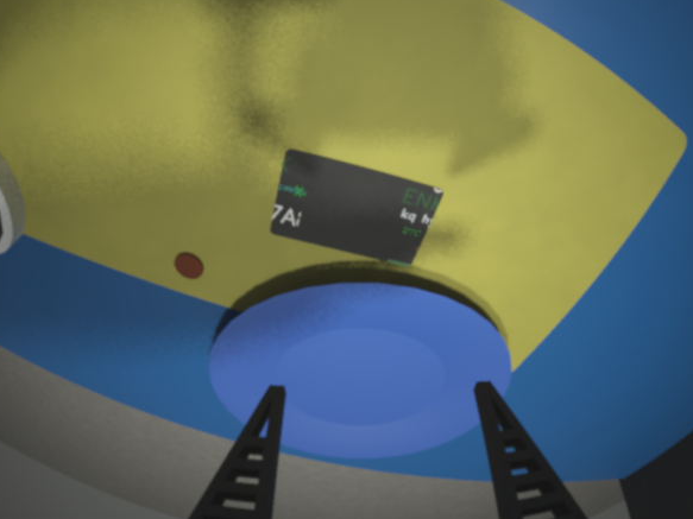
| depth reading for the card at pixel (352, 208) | 0.211 meters. |
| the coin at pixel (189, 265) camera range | 0.237 meters. |
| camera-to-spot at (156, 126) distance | 0.184 meters. |
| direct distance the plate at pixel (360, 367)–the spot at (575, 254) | 0.174 meters. |
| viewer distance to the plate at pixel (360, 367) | 0.289 meters. |
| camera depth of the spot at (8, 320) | 0.299 meters. |
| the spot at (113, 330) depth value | 0.290 meters. |
